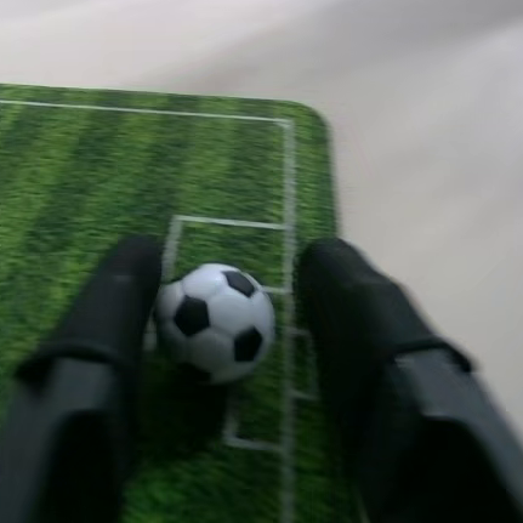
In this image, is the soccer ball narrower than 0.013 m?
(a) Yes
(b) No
b
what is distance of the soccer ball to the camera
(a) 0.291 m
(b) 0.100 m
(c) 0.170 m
b
